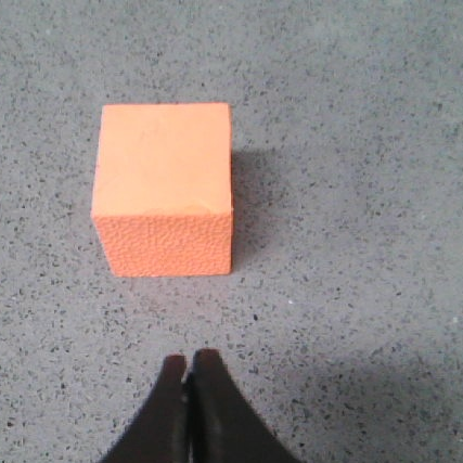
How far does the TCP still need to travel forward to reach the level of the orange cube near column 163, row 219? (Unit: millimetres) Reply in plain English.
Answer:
Along the gripper's pointing direction, the orange cube near column 163, row 219 lies ahead of the fingertips by 119 millimetres.
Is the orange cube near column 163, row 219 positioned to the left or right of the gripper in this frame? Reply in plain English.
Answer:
To bring the tool in line with the orange cube near column 163, row 219, nudge it left.
